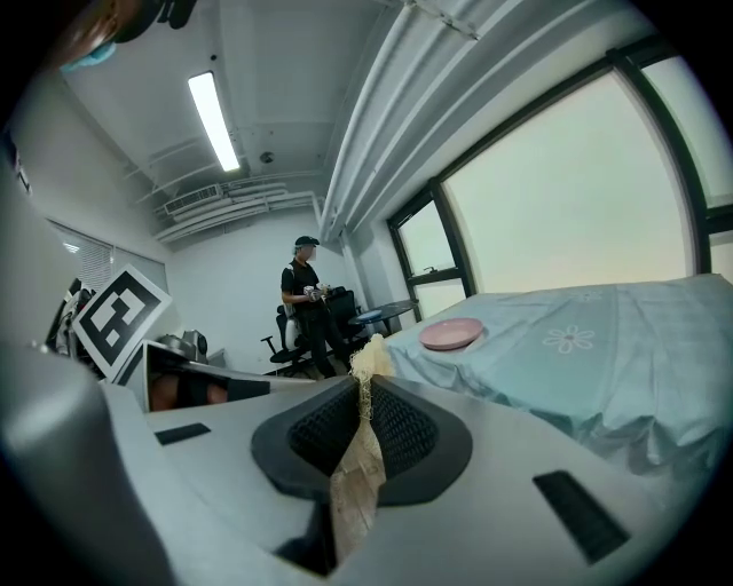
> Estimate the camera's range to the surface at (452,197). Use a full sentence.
In this image, the depth of the surface at (452,197) is roughly 4.3 feet.
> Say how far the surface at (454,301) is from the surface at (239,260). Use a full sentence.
Going straight from the surface at (454,301) to the surface at (239,260) covers 10.3 feet.
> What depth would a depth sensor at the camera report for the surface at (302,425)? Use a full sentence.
Judging by eye, the surface at (302,425) is 0.2 feet from the camera.
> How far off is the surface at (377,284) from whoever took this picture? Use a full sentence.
Measured from the camera, the surface at (377,284) is 8.2 feet away.
